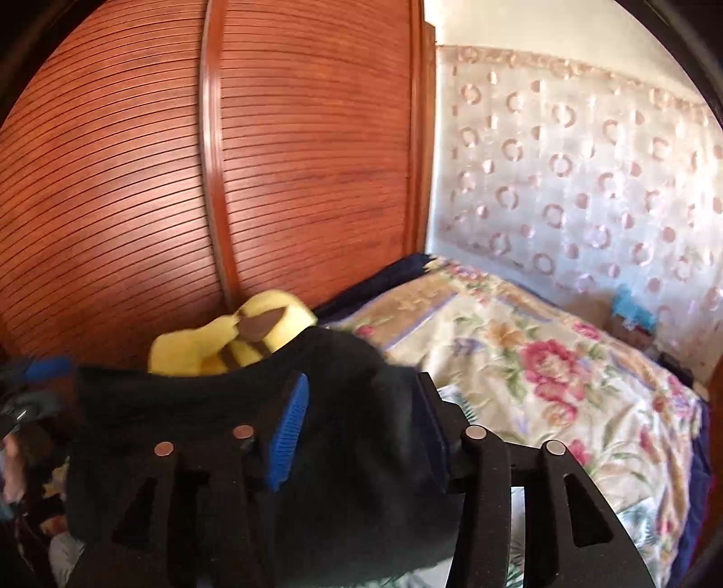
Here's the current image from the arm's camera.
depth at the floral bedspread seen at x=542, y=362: 69.9 centimetres.
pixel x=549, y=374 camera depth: 65.6 centimetres.
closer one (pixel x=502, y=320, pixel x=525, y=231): Pixel x=502, y=320.
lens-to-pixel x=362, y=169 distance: 70.6 centimetres.
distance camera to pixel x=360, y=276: 88.1 centimetres.
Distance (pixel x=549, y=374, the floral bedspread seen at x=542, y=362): 5.2 centimetres.
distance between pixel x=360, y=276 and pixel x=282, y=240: 31.5 centimetres.
